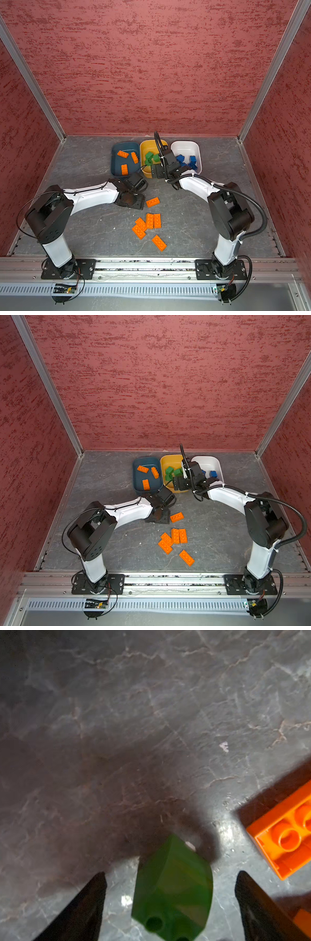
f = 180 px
Input: Estimate the straight-line distance from the gripper tips to the green block at 173,895.
Output: Approx. 0.012 m.
